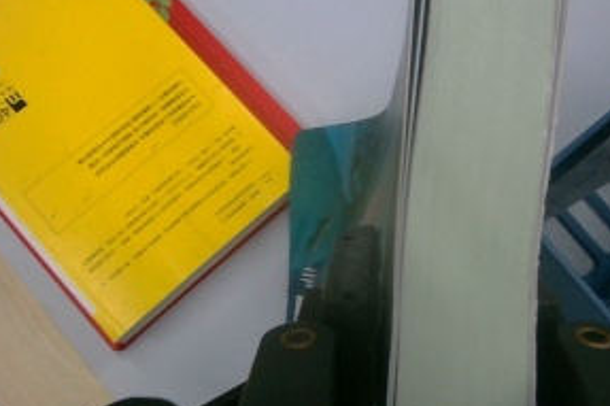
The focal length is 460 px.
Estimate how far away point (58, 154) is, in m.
0.272
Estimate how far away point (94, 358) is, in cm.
27.8
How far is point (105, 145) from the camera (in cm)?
27.3
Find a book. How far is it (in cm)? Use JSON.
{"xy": [124, 160], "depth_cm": 27.2}
